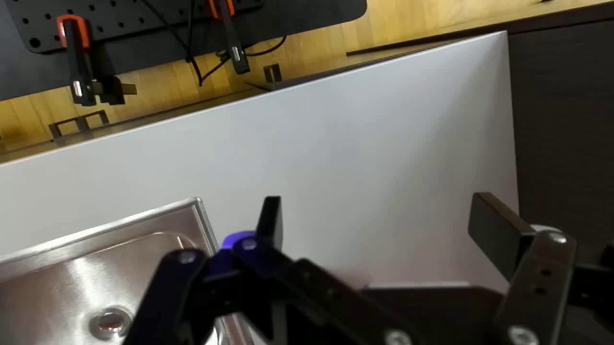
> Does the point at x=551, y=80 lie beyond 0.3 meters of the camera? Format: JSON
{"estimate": true}
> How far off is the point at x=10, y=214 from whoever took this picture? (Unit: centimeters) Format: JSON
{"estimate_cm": 44.2}
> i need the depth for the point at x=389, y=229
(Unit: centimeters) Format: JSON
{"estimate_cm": 59.3}
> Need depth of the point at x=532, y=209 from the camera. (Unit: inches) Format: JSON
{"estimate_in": 24.5}
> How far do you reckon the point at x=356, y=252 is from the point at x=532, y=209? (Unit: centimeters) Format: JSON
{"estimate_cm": 32.4}
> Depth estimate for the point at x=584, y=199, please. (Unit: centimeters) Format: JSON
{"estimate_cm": 52.1}
